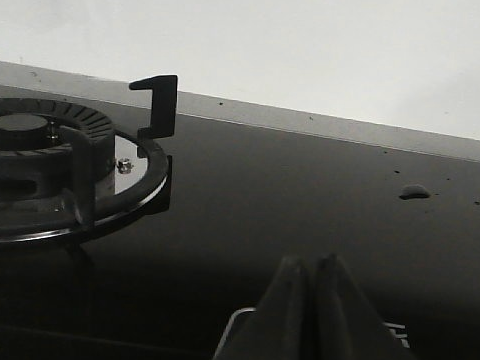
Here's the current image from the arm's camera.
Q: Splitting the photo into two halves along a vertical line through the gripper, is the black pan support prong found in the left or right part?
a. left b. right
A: a
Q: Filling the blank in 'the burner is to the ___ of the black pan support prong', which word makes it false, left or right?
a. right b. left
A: a
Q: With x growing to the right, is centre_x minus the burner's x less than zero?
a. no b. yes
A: a
